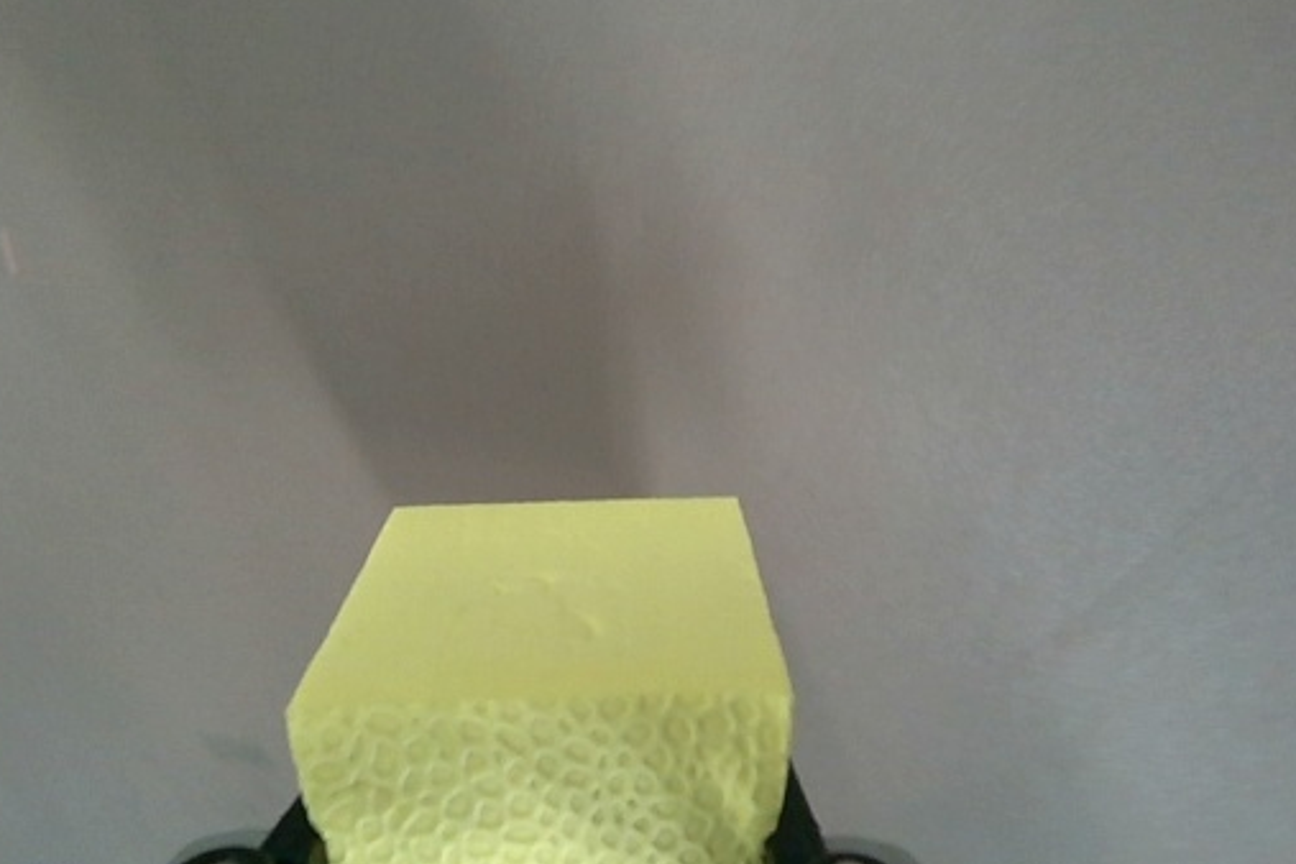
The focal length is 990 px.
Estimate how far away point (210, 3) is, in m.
0.23
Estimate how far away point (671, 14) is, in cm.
21.8
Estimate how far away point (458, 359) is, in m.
0.25
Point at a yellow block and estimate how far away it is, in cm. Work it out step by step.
Location: (540, 714)
Opposite edges: (300, 771), (783, 771)
Apparent span = 783 − 300 = 483 px
True span ≈ 5.7 cm
Depth = focal length × true span ÷ apparent span = 990 × 5.7 ÷ 483 = 11.7 cm
